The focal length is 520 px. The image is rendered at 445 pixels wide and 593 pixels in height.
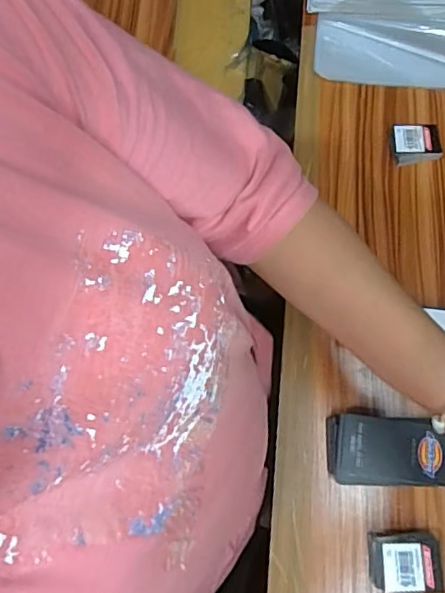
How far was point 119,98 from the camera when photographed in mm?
257

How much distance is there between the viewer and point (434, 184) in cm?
57.6

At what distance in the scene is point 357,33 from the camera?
625mm

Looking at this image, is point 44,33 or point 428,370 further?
point 428,370

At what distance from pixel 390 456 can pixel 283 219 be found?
0.867 ft

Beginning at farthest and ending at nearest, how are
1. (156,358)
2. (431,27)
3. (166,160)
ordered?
(431,27)
(166,160)
(156,358)

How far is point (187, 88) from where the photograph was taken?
0.320 metres

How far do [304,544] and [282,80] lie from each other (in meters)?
0.587

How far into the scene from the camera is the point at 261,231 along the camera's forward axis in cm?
34.8

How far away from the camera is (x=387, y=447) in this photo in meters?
0.492

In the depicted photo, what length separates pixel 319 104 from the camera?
62.3 centimetres

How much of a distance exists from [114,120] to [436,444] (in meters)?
0.408

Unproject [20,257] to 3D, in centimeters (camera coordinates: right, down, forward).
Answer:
(-7.9, -1.7, 21.6)

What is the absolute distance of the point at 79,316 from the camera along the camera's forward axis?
9.34 inches

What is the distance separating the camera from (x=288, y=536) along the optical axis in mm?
533

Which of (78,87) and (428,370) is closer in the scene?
(78,87)

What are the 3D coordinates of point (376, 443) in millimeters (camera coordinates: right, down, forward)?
(141, 128, 497)

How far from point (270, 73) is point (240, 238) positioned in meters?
0.439

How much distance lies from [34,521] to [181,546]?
0.335 ft

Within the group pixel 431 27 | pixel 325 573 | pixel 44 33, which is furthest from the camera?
pixel 431 27

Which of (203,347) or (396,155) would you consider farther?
(396,155)

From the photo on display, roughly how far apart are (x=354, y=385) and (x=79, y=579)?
0.362 metres

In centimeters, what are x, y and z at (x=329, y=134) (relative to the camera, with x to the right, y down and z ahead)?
(13.4, -20.4, 62.0)
